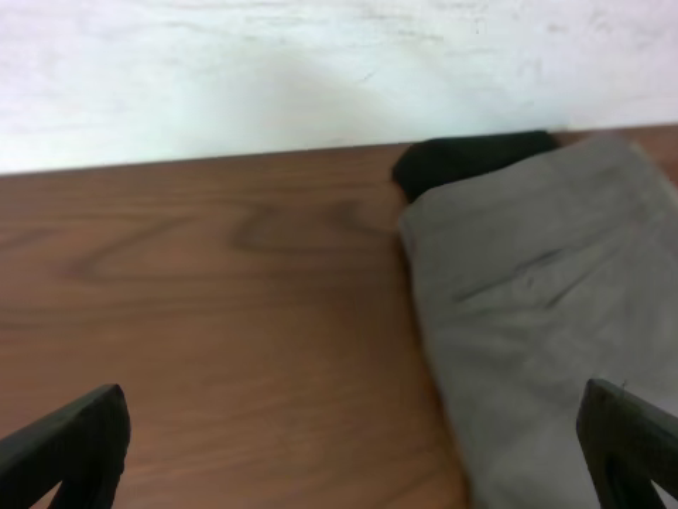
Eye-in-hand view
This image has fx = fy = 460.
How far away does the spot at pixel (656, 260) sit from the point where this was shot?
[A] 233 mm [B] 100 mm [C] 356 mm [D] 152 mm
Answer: [C]
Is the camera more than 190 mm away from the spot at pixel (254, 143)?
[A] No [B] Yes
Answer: [B]
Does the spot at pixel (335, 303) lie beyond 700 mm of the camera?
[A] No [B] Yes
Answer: [A]
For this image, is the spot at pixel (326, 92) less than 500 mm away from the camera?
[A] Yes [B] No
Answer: [A]
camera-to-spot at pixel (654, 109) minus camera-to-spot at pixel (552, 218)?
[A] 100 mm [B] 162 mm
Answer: [A]
